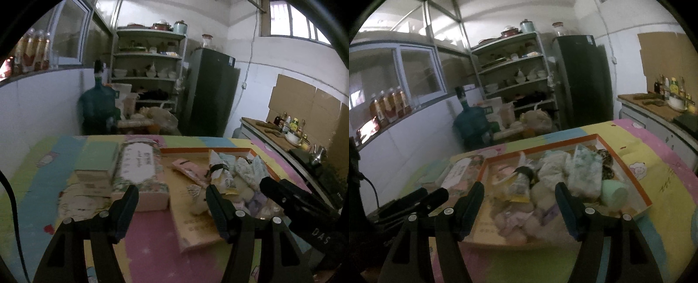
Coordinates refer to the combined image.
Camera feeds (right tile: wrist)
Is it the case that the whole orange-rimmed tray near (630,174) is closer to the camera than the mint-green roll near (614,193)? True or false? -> False
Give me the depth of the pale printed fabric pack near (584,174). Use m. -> 0.173 m
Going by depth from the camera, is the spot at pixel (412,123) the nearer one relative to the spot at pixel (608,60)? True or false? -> True
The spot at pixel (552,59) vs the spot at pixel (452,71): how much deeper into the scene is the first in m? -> 0.521 m
